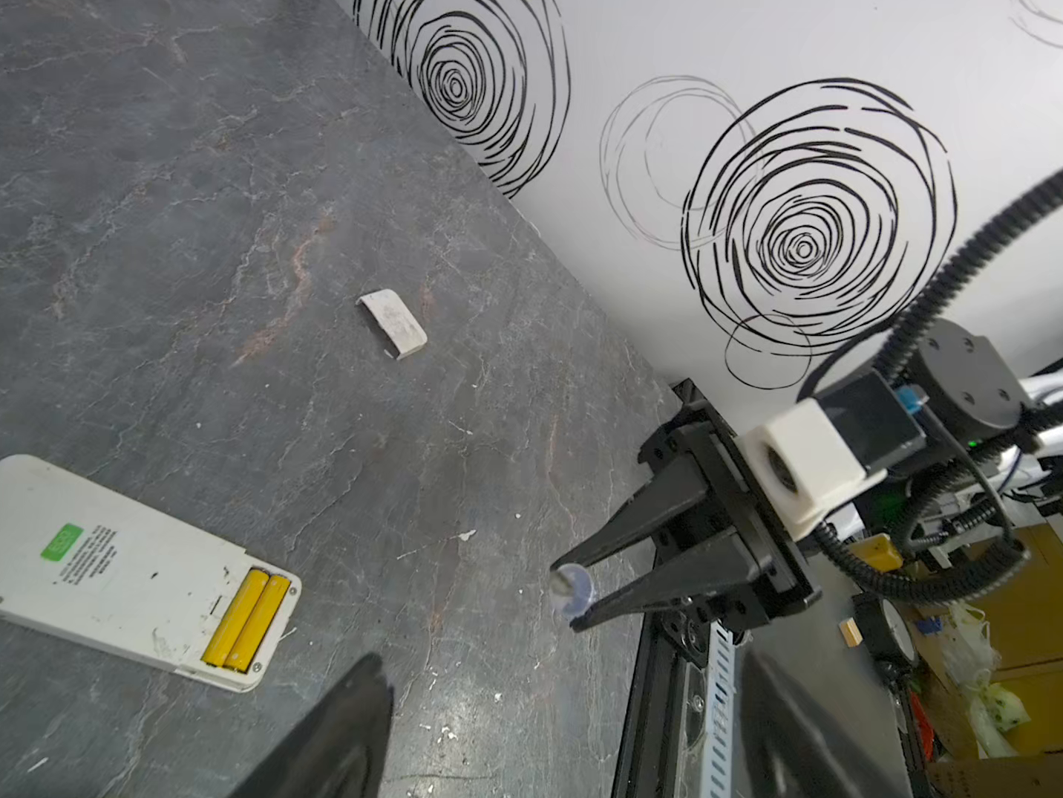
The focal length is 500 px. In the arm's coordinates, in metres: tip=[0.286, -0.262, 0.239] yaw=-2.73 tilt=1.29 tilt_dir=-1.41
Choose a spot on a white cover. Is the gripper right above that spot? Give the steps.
White cover: at (393, 324)
Spot straight below the gripper: (230, 796)
Gap right in the image ≈ 0.002 m
Gap up in the image ≈ 0.288 m
Image right, in the arm's axes = (cos(yaw), sin(yaw)) = (cos(-2.73), sin(-2.73)) = (-0.916, -0.400)
Image up, in the arm's axes = (-sin(yaw), cos(yaw)) = (0.400, -0.916)
Move = gap right × image right + gap up × image up = 0.002 × (-0.916, -0.400) + 0.288 × (0.400, -0.916) = (0.113, -0.265) m
Goal = tip + move = (0.286, -0.262) + (0.113, -0.265) = (0.399, -0.527) m
Distance to move = √(0.113² + (-0.265)²) = 0.288 m
Lined up (within 0.02 m)? 0.288 ≥ 0.02, so no
